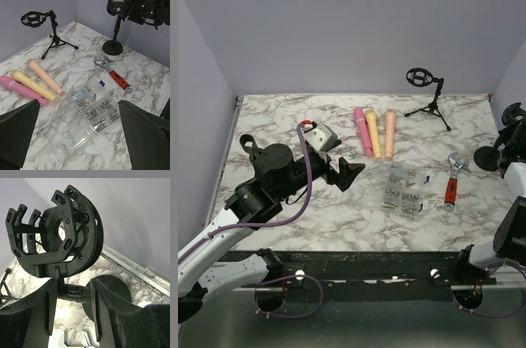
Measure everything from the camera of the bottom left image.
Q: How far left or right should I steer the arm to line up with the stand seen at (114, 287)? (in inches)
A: 3.1 in right
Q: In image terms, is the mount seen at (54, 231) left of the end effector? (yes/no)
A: yes
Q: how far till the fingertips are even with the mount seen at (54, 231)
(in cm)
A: 6.5 cm
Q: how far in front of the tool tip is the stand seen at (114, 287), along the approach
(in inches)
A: 2.7 in
